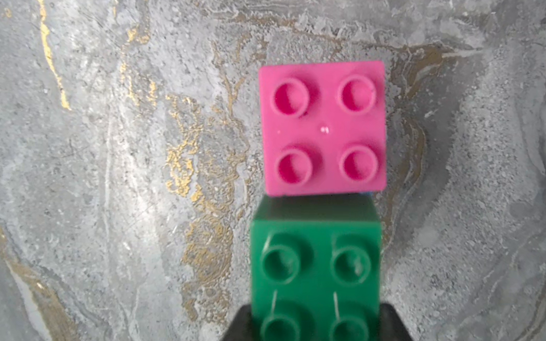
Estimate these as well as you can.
Q1. The point at (86,168) or the pink brick at (324,126): which one is nearer the camera?
A1. the pink brick at (324,126)

Q2. Tell me the distance from the camera to the green brick at (316,271).
A2. 0.083 m

Q3. How far apart, point to point, are the green brick at (316,271) and the pink brick at (324,126)?
A3. 0.032 m

Q4. Estimate how far the point at (335,180) lies from the point at (164,311) in the physical scene.
A4. 0.163 m

Q5. distance camera the point at (164,311)
A5. 0.215 m

Q6. Estimate, in the real 3D scene, the distance from the point at (52,277) to the point at (305,188).
A6. 0.181 m

Q7. How far is the point at (335,180) from where the picture was taken?
A7. 0.087 m

